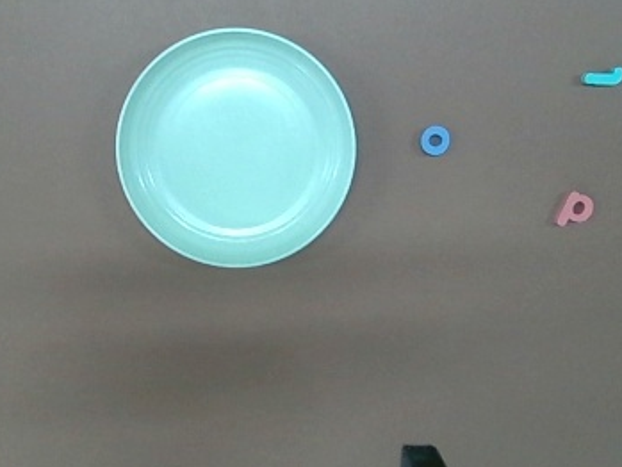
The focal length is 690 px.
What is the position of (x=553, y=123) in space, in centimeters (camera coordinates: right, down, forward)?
(20.6, -9.4, 60.7)

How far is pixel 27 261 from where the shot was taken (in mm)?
586

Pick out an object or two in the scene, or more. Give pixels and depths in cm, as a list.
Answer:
- green plate [234,147]: 57.8 cm

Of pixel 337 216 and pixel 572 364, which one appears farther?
pixel 572 364

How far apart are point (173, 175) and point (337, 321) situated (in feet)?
0.637

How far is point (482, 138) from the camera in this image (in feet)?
1.981

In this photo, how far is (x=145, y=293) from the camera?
0.601m

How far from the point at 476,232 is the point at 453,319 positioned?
0.081 meters

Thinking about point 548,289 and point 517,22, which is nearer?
point 517,22

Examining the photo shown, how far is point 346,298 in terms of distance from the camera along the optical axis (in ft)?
2.036

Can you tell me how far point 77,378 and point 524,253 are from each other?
41.3 centimetres

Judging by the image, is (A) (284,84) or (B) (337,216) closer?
(A) (284,84)

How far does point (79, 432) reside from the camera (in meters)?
0.621

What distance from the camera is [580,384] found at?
2.160ft

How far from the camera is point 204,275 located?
0.603 meters

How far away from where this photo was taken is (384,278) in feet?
2.035

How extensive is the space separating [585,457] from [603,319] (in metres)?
0.132

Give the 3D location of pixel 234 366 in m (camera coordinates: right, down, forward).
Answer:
(-0.069, 0.119, 0.623)
